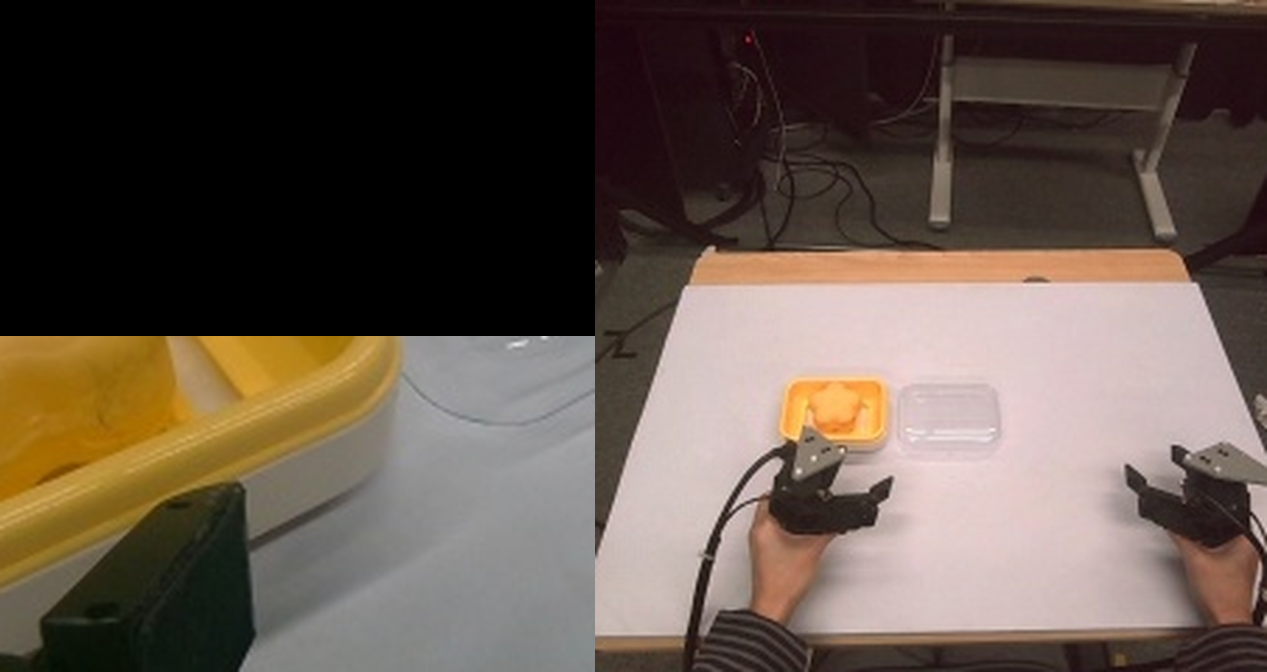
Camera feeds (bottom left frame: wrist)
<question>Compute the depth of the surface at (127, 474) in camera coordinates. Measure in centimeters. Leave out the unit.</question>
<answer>10.9</answer>
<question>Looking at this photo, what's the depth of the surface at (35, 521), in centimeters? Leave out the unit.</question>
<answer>10.6</answer>
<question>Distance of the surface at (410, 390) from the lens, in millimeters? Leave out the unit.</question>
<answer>166</answer>
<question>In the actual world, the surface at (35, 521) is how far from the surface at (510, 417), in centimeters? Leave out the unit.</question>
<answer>10.2</answer>
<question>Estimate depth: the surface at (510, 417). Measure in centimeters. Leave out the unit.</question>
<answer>15.9</answer>
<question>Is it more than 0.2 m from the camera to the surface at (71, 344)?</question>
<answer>no</answer>
